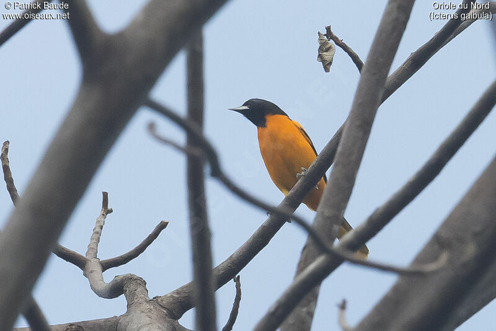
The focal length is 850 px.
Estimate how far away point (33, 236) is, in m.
0.599
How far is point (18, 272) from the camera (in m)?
0.597
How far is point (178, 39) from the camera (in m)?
0.625
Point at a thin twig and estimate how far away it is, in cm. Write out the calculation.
Location: (275, 209)
Endpoints: (147, 101), (420, 273)
Span in pixels = √((420 − 147)² + (273 − 101)²) = 323 px
Real span ≈ 26.0 cm
Distance = focal length × real span ÷ span in pixels = 850 × 26.0 ÷ 323 = 68.4 cm
